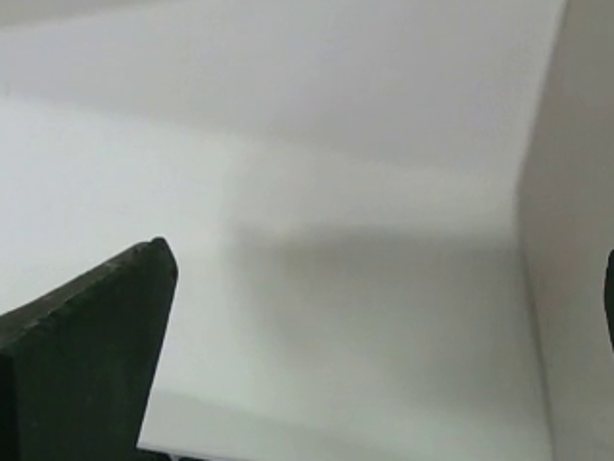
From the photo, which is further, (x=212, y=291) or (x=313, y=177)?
(x=212, y=291)

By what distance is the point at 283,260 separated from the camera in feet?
0.56

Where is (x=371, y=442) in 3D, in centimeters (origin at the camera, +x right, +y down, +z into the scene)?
(1.5, 5.0, 18.1)

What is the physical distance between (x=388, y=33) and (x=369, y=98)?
0.02 meters

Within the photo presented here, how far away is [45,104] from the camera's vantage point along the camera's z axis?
22.3 centimetres

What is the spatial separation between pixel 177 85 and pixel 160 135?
0.01 metres

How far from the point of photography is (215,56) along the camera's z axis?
196mm

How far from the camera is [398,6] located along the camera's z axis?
0.571 ft

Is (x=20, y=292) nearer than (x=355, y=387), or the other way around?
(x=355, y=387)

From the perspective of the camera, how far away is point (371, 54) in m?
0.17

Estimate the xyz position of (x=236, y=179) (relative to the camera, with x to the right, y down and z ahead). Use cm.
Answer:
(-1.6, -1.2, 17.7)

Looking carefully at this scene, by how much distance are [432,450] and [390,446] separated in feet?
0.04

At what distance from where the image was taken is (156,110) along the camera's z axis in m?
0.20

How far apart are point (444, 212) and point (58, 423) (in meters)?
0.07

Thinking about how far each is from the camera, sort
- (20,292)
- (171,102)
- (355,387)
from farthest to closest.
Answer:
(20,292), (171,102), (355,387)

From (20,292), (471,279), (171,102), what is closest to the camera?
(471,279)

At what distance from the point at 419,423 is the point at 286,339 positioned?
0.119 feet

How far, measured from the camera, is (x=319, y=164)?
6.45 inches

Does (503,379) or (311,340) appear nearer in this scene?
(503,379)

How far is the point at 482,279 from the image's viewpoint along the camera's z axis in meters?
0.14

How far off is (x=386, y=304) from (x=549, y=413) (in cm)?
4.0

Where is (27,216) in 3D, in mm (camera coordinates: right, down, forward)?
(-80, -5, 231)

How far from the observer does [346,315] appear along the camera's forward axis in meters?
0.17
